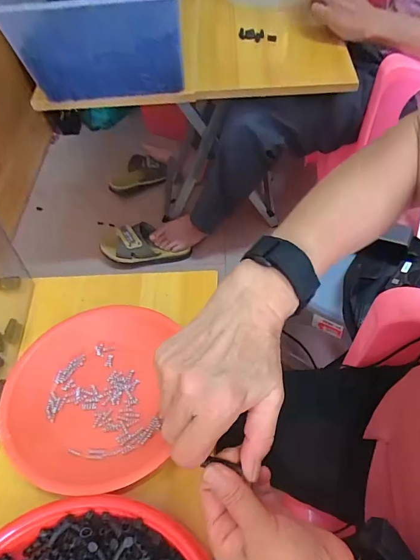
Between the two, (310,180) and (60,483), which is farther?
(310,180)

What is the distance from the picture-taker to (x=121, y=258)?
1.176m

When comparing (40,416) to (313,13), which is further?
(313,13)

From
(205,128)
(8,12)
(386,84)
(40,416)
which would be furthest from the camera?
(205,128)

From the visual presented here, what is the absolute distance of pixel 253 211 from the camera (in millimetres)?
1131

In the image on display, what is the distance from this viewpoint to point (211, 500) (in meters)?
0.239

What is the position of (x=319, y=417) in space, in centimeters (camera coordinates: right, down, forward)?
(15.7, 19.9, 49.2)

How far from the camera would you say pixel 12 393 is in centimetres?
38.2

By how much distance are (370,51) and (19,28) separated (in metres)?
0.673

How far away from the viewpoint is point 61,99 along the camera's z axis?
0.764 m

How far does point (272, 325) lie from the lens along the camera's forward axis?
0.258m

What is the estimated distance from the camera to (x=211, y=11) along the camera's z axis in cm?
93.1

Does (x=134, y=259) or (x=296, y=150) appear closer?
(x=296, y=150)

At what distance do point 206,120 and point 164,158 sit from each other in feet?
1.423

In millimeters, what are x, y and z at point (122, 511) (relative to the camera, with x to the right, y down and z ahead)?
(-74, 198, 295)

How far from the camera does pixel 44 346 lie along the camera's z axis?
414mm

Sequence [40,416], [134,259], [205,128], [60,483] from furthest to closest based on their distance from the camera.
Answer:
[134,259] → [205,128] → [40,416] → [60,483]

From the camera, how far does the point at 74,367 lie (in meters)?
0.415

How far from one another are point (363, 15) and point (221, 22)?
33.0 centimetres

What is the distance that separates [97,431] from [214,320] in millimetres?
201

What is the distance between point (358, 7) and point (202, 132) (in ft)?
1.366

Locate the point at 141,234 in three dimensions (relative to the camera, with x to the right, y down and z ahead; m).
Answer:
(-0.194, -0.119, 1.184)

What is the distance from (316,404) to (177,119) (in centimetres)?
100.2
